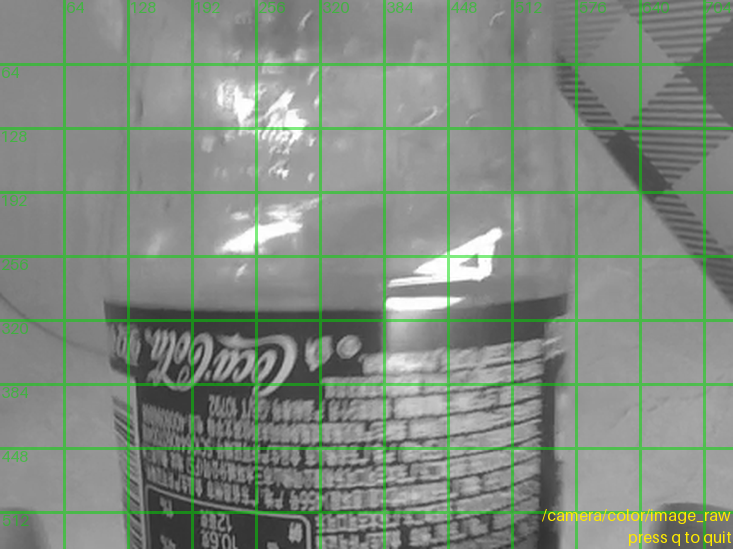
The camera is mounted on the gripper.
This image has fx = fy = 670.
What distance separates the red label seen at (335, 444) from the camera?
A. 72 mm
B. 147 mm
A
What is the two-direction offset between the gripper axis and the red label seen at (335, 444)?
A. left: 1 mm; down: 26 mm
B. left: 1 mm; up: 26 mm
B
